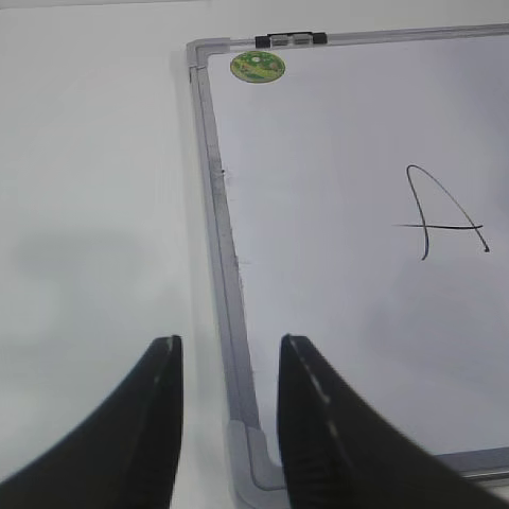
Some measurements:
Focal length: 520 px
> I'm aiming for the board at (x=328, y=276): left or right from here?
right
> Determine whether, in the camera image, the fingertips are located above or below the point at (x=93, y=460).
above
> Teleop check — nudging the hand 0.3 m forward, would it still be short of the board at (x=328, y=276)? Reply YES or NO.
NO
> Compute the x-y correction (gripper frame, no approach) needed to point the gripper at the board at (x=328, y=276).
right 0.070 m / down 0.083 m
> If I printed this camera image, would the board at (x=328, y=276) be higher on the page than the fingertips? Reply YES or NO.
YES
